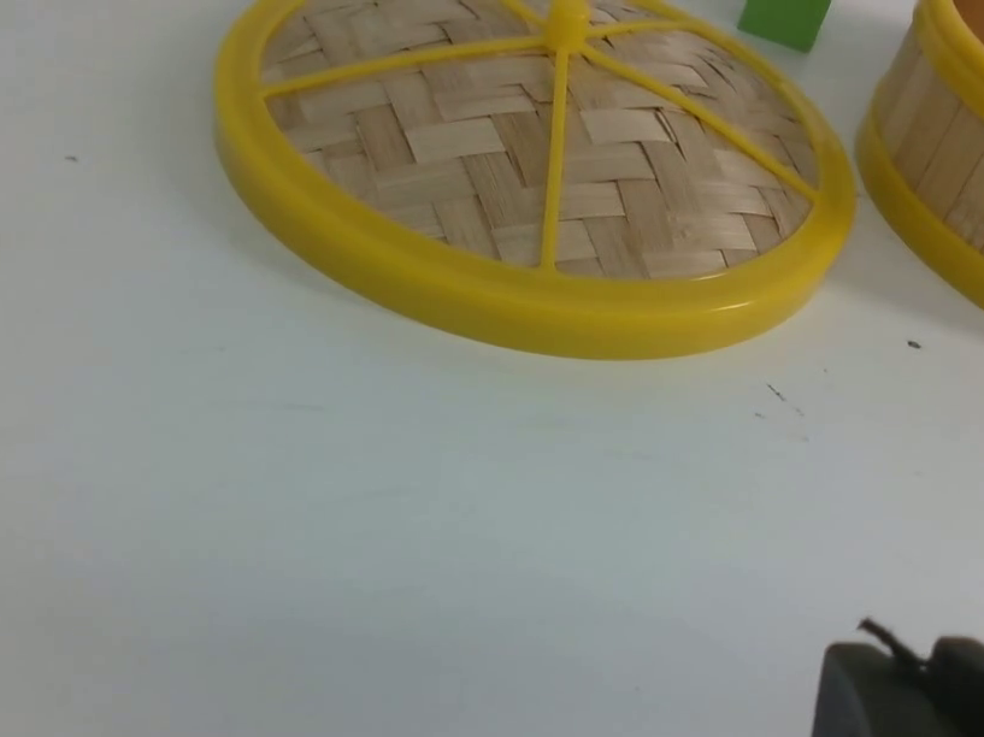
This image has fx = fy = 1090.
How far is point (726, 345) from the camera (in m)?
0.326
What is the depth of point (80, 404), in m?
0.263
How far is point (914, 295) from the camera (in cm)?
36.9
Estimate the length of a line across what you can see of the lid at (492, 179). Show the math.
Actual span: about 21.3 cm
Opposite edges: (229, 179), (853, 179)
Span in pixels = 853 - 229 = 624 px
